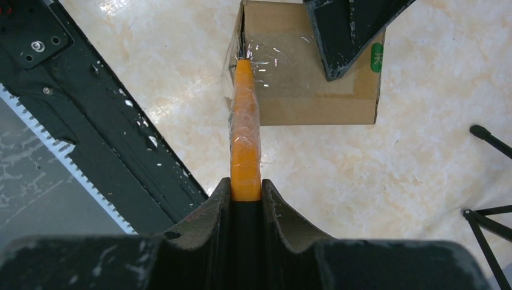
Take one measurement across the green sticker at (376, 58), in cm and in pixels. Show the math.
True span ≈ 2.3 cm
Edge pixels: (376, 72), (377, 43)
Apparent span = sqrt((377 - 376)^2 + (72 - 43)^2) = 29 px
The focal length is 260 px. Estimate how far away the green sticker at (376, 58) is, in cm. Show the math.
Distance from the camera = focal length * true span / apparent span = 260 * 2.3 / 29 = 20.6 cm
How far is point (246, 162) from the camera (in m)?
0.128
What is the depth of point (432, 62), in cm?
41.2
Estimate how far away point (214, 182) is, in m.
0.402
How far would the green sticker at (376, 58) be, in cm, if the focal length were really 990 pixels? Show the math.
Distance from the camera = focal length * true span / apparent span = 990 * 2.3 / 29 = 78.5 cm
